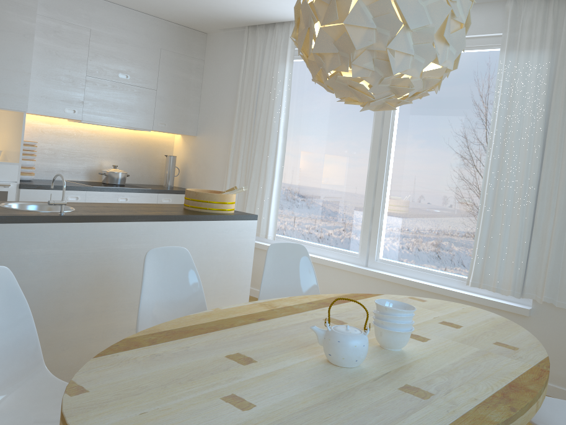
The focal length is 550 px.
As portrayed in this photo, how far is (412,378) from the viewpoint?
5.81ft

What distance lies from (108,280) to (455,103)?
9.45 feet

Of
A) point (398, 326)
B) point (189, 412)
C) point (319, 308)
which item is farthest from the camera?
point (319, 308)

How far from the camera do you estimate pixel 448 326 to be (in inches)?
95.7

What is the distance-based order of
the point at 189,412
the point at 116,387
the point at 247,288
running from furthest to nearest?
the point at 247,288, the point at 116,387, the point at 189,412

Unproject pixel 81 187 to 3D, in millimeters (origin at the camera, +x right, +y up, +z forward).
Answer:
(-1822, 230, 4931)

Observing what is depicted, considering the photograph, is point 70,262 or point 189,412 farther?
point 70,262

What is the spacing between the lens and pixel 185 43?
5801mm

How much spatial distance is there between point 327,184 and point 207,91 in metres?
1.90

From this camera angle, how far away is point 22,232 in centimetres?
278

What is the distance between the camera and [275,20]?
202 inches

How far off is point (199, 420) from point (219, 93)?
16.1 ft

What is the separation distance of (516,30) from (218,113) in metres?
3.12

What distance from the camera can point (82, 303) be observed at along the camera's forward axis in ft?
10.2

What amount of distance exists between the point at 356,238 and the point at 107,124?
103 inches

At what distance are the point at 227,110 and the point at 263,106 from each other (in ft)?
2.01

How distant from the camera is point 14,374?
1.93 meters

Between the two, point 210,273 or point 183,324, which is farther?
point 210,273

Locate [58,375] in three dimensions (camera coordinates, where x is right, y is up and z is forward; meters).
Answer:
(-1.23, -0.89, 3.06)

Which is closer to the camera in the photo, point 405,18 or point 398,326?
point 405,18

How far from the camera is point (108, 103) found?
5.22 m

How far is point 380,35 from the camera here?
1720 millimetres

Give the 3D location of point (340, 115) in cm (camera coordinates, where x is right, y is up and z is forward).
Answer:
(52, 89, 497)
